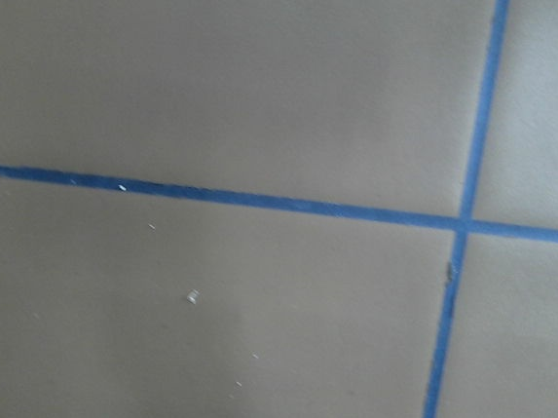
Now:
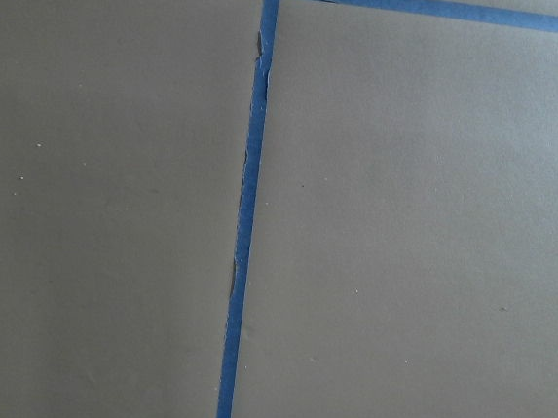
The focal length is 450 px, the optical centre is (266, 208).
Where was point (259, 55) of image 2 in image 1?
[449, 281]
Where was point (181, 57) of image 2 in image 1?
[382, 282]
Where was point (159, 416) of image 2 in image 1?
out of view
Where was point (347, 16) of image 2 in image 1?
[524, 248]
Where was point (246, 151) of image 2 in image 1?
[434, 360]
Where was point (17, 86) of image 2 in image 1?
[239, 307]
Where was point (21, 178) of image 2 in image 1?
[239, 384]
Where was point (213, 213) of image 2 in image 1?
[402, 412]
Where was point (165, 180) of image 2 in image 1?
[362, 385]
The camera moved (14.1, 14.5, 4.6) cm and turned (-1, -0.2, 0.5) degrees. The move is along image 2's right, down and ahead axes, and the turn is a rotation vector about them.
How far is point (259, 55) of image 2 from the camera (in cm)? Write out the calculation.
Match in image 1: (449, 281)
Lens distortion: small
Corrected for the turn = (449, 281) rotated by (1, 0.2, -0.5) degrees = (451, 271)
Shift in y = 271 − 55 = 216 px
Pixels from centre = 271 − 208 = 63 px
Depth = (focal length × move down − pixels from centre × move ahead) / shift = (450 × 14.5 − 63 × 4.6) / 216 = (6525 − 289.8) / 216 = 6235.2 / 216 = 28.9 cm
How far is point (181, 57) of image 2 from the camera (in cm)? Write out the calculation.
Match in image 1: (382, 282)
Lens distortion: small
Corrected for the turn = (382, 282) rotated by (1, 0.2, -0.5) degrees = (384, 273)
Shift in y = 273 − 57 = 216 px
Pixels from centre = 273 − 208 = 65 px
Depth = (focal length × move down − pixels from centre × move ahead) / shift = (450 × 14.5 − 65 × 4.6) / 216 = (6525 − 299) / 216 = 6226 / 216 = 28.8 cm
